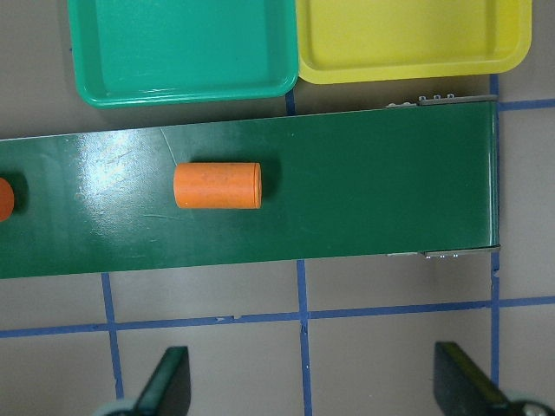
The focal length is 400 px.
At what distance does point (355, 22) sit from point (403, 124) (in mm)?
142

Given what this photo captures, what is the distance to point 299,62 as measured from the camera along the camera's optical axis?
1.447 feet

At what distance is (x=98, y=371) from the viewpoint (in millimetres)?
527

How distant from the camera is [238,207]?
401 millimetres

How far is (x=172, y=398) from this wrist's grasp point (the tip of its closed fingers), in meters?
0.06

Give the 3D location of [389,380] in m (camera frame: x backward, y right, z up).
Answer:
(-0.520, 0.142, -0.223)

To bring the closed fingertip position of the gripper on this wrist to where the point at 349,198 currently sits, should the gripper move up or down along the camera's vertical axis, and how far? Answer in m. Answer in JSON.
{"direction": "up", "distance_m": 0.068}

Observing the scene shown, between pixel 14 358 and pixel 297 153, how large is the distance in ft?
1.51

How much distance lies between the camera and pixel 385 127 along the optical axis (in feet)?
1.34

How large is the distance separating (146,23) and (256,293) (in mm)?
345

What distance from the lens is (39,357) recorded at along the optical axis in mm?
526

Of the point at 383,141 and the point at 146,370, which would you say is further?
the point at 146,370

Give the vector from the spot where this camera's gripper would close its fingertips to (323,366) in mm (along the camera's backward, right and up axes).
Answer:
(-359, 46, -146)

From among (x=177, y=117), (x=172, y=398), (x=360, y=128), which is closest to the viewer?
(x=172, y=398)

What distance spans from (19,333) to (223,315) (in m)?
0.27

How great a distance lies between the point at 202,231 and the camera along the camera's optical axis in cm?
42.8

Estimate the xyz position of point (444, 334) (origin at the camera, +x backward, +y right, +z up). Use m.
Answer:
(-0.509, 0.209, -0.160)

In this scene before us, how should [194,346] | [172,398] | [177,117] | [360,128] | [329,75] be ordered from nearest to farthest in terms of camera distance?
[172,398], [360,128], [329,75], [177,117], [194,346]

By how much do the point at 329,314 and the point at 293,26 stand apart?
342 millimetres

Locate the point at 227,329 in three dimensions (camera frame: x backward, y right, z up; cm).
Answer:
(-51.5, -6.6, -15.5)

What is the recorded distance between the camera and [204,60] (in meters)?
0.47

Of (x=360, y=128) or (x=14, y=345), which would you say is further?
(x=14, y=345)

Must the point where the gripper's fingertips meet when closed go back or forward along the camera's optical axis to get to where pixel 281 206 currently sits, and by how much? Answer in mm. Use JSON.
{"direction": "forward", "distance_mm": 262}

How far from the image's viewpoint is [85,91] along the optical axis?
0.45 metres

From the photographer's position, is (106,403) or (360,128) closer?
(360,128)

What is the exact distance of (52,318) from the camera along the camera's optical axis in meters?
0.52

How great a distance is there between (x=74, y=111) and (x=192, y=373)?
1.177 ft
